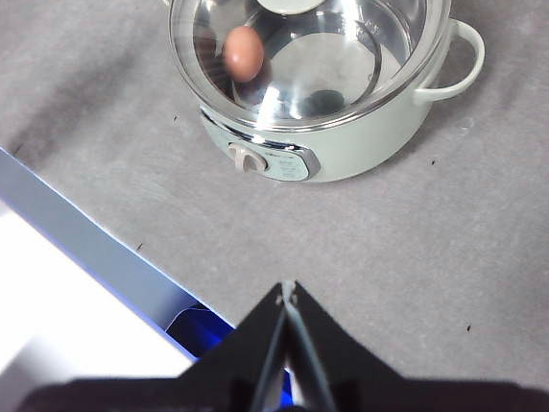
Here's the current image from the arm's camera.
Operator: Compute the depth of pixel x=225, y=5 in camera coordinates. Report lengths in inches.
Robot: approx. 17.5 inches
Operator: How far away does pixel x=206, y=195 sit from the point where this was shot in inches?
Robot: approx. 19.3 inches
Operator: Which is nearer to the camera, would you say: pixel x=11, y=371 or pixel x=121, y=19?
Robot: pixel x=11, y=371
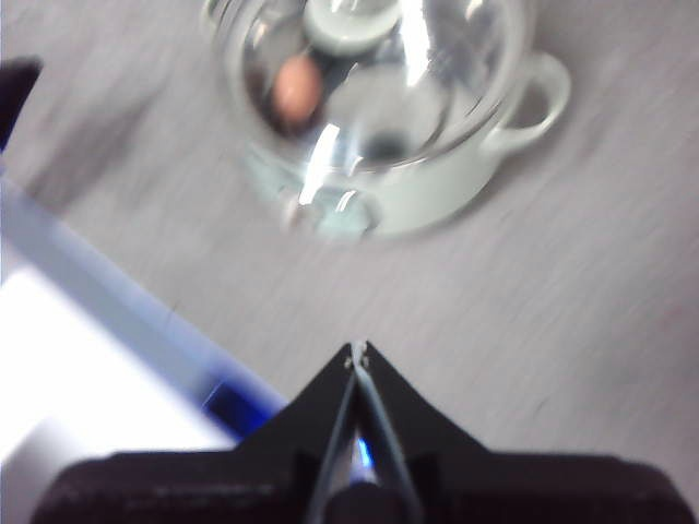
Operator: Compute the depth of pixel x=245, y=471 in camera coordinates. Report lengths in inches.
Robot: approx. 2.2 inches
Operator: How far away does pixel x=310, y=52 sit from the point where this was shot in inches?
Robot: approx. 19.0 inches
Operator: Which is nearer to the camera, would you say: pixel x=514, y=38 or pixel x=672, y=106?
Robot: pixel x=514, y=38
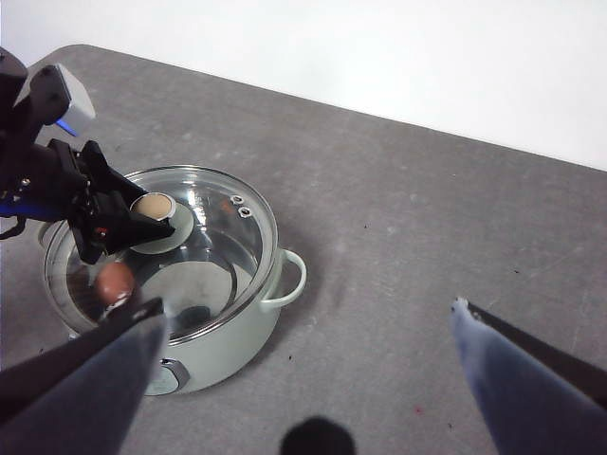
Operator: Compute the depth of pixel x=88, y=47 in camera coordinates. Report lengths in inches.
Robot: approx. 38.7 inches
Operator: How far away does pixel x=193, y=75 sit from the point where this was shot in inches?
Robot: approx. 36.4 inches
Operator: Which is nearer to the camera, would you say: pixel x=496, y=88 or pixel x=249, y=341?
Robot: pixel x=249, y=341
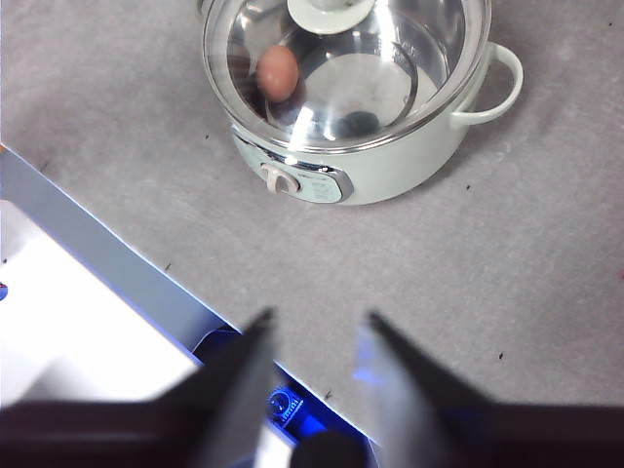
Operator: Compute the depth of pixel x=38, y=114 in camera coordinates. Report lengths in inches.
Robot: approx. 22.7 inches
Operator: How far away does pixel x=172, y=168 sit from the point where this was shot in inches?
Robot: approx. 20.4 inches
Operator: Which is nearer to the camera, would you say: pixel x=189, y=399 or pixel x=263, y=243?
Robot: pixel x=189, y=399
